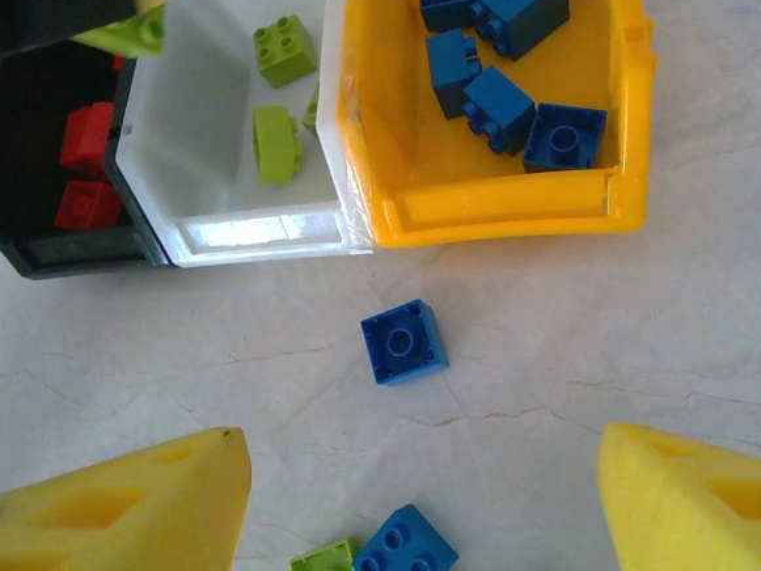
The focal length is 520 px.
- If you push the small blue plastic lego brick at (521, 1) toward the centre of the photo, on which side of it are you, right or left?
- Right.
- If this image were split down the middle into two tiles, which tile would hold the small blue plastic lego brick at (521, 1), right or left?
- Right.
